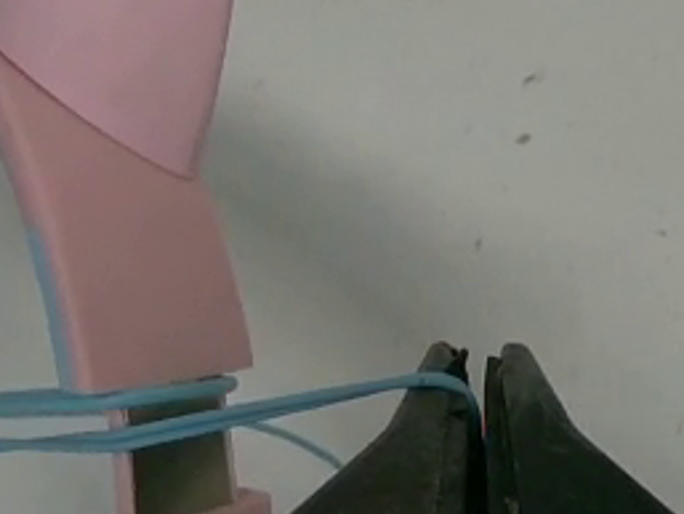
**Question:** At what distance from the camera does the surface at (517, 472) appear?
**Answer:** ~3.8 in

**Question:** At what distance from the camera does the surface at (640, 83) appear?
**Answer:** ~16.0 in

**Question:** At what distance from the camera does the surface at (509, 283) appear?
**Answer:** ~16.0 in

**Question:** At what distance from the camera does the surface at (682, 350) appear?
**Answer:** ~14.6 in

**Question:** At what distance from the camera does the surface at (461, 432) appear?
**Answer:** ~4.3 in

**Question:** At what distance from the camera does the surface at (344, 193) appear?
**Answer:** ~17.5 in

